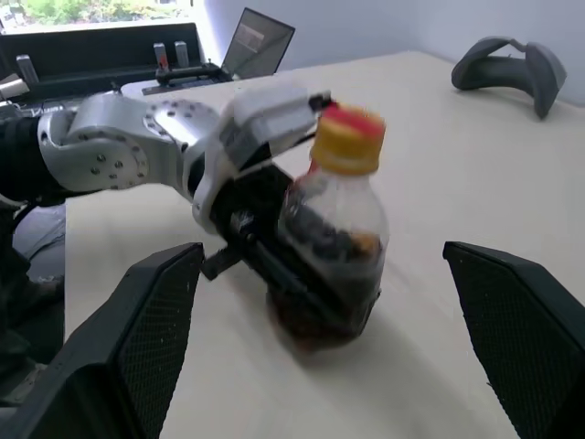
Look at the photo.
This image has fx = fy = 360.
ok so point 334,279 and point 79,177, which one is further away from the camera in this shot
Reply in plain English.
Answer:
Of point 334,279 and point 79,177, the more distant from the viewpoint is point 79,177.
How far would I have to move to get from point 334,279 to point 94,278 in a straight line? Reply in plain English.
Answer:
The direct distance between point 334,279 and point 94,278 works out to 22.3 centimeters.
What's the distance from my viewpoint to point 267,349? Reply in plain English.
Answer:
Along the camera's viewing axis, point 267,349 is 24.6 centimeters out.
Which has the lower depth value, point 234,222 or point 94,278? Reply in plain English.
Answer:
Checking point 234,222 against point 94,278, the one with less depth is point 234,222.
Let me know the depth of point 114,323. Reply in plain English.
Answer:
The distance between the lens and point 114,323 is 6.2 centimeters.
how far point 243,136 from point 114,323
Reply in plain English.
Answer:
The distance from point 243,136 to point 114,323 is 12.0 centimeters.
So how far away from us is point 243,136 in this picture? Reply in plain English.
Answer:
Along the camera's viewing axis, point 243,136 is 16.7 centimeters out.
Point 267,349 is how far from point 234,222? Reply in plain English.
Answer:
The actual distance between point 234,222 and point 267,349 is close to 9.9 centimeters.
